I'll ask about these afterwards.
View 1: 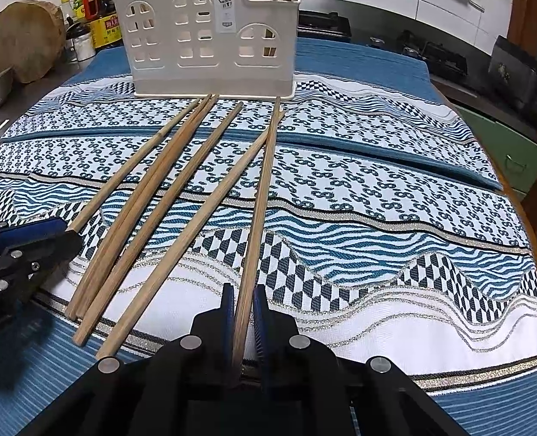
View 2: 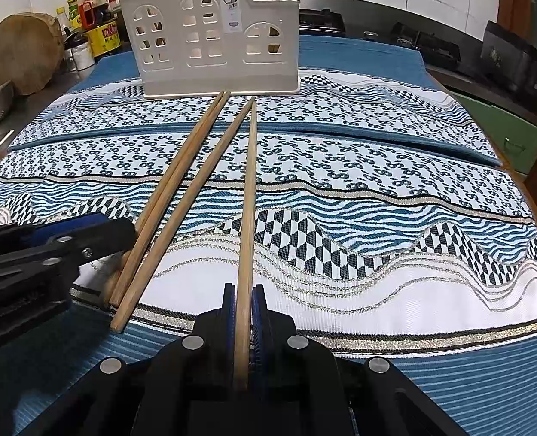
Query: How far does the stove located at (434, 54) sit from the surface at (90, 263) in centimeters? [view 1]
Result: Roughly 99.7 cm.
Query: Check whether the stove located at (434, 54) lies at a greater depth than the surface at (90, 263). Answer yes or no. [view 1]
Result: Yes.
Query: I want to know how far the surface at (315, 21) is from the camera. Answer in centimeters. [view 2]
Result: Roughly 63.1 cm.
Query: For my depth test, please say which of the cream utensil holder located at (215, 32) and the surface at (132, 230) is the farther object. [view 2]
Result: The cream utensil holder located at (215, 32).
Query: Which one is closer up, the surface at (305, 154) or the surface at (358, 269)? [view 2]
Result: The surface at (358, 269).
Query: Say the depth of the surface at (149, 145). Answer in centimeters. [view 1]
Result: Roughly 20.1 cm.
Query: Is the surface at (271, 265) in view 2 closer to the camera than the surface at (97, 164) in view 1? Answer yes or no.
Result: Yes.
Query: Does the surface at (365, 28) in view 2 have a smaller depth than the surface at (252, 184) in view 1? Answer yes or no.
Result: No.
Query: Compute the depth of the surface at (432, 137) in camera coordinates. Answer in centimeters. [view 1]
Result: Roughly 23.4 cm.
